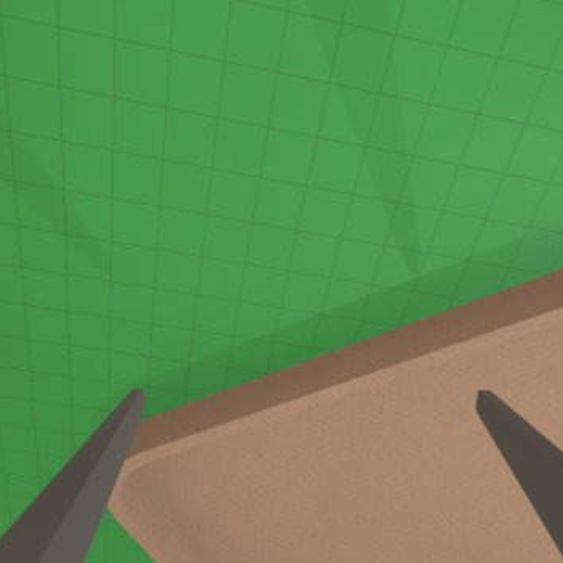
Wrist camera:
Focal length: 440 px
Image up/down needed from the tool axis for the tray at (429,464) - Down
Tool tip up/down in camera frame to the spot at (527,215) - Up
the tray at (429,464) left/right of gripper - Right
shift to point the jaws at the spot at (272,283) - 1.1 cm to the left, 2.3 cm up
